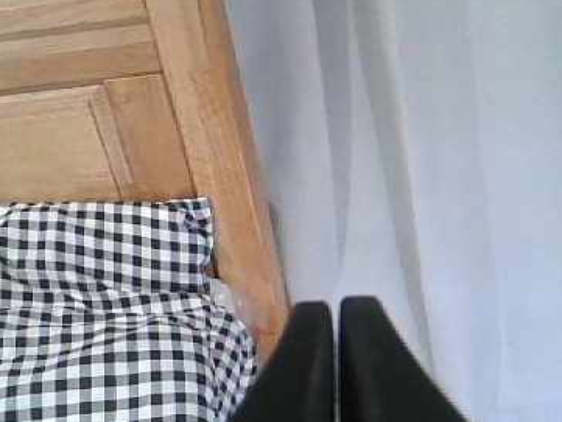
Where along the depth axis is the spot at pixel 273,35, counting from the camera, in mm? Its depth is about 878 millimeters.
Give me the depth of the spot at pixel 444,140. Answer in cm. The spot at pixel 444,140 sits about 86 centimeters away.
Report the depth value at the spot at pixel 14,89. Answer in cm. Looks like 81 centimeters.
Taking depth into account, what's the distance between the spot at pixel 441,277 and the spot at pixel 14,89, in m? I'd say 0.52 meters.
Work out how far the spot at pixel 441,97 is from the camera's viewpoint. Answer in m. Roughly 0.84 meters from the viewpoint.
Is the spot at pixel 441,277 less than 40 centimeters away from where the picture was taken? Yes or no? no
